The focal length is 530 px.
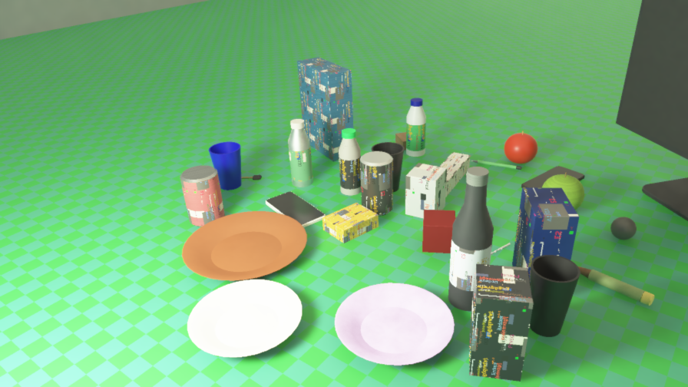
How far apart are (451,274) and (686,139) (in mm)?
658

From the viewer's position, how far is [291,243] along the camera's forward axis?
1.003 meters

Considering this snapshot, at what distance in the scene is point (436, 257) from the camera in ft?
3.149

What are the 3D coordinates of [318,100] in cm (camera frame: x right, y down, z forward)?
(-6.5, -23.2, 132.2)

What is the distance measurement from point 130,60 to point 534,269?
2.201 meters

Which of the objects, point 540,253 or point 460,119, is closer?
point 540,253

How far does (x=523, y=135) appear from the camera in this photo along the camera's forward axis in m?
1.259

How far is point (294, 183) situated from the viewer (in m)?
1.230

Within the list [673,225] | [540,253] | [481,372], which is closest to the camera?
[481,372]

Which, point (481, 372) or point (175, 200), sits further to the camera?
point (175, 200)

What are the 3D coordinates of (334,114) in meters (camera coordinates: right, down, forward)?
(-0.023, -0.194, 1.288)

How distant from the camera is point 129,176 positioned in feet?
4.319

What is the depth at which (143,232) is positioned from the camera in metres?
1.081

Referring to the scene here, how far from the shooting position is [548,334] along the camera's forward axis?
77.0 cm

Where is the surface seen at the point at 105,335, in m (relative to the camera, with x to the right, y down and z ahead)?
(-0.370, 0.221, 0.816)

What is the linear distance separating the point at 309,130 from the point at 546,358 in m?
0.875

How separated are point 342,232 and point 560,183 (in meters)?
0.442

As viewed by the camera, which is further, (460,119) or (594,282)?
(460,119)

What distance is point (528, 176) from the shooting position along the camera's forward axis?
1.224 m

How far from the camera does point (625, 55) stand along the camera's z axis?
2.117 meters

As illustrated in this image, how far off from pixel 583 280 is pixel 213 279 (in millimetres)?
635

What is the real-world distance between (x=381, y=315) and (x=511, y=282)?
0.753ft

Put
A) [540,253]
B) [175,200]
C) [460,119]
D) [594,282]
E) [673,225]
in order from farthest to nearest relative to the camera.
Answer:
[460,119], [175,200], [673,225], [594,282], [540,253]
